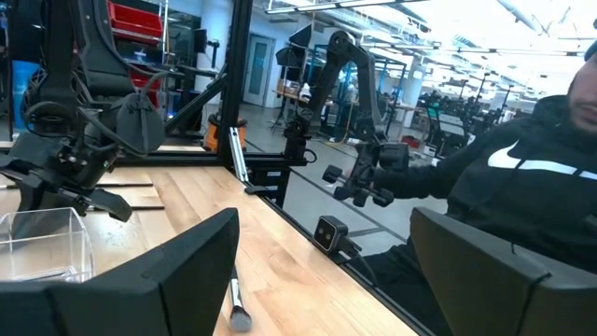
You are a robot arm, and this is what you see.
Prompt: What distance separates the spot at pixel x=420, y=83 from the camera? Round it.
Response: Roughly 168 inches

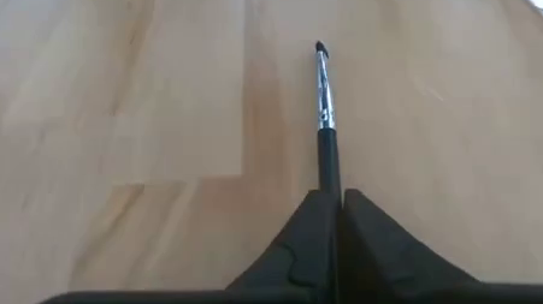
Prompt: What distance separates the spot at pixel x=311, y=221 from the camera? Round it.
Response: Roughly 3 inches

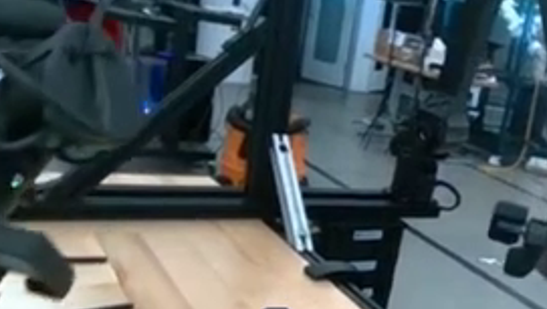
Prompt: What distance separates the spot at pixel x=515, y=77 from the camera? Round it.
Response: Roughly 161 inches

